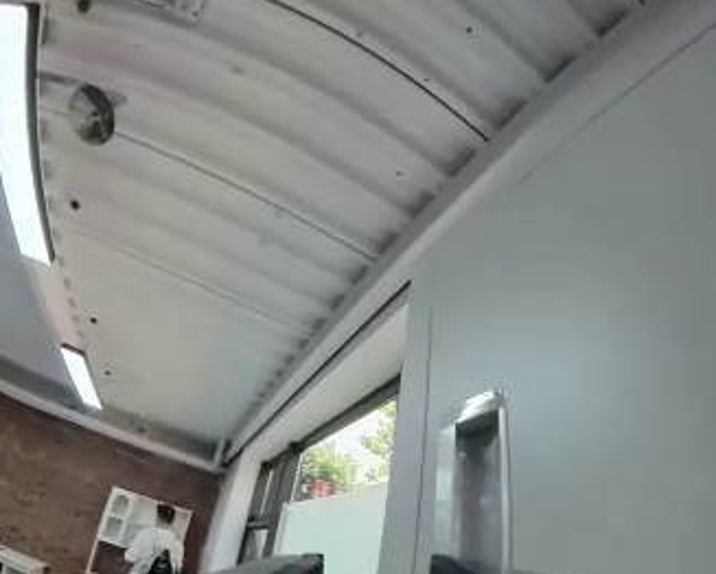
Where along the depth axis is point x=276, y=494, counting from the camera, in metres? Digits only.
2.55
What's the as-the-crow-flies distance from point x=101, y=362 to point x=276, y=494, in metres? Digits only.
2.18
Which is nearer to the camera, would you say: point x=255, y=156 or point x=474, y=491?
point x=474, y=491
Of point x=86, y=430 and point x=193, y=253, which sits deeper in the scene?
point x=86, y=430
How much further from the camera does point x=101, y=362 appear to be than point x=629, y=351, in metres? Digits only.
2.71
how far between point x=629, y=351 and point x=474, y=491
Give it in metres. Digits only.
0.08
